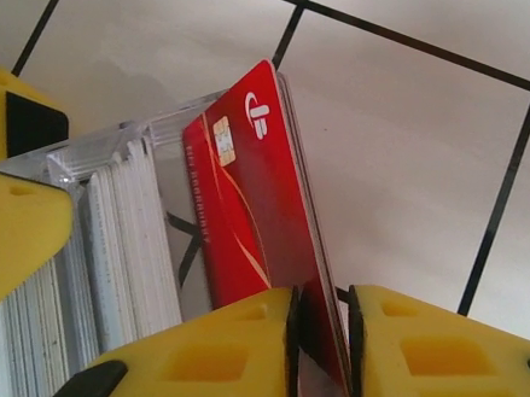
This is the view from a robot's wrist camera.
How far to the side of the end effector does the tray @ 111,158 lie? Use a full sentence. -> The lateral offset of the tray @ 111,158 from the gripper fingertips is 56 millimeters to the left.
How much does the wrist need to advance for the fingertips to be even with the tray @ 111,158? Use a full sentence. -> The axial distance from the jaws to the tray @ 111,158 is 41 millimeters.
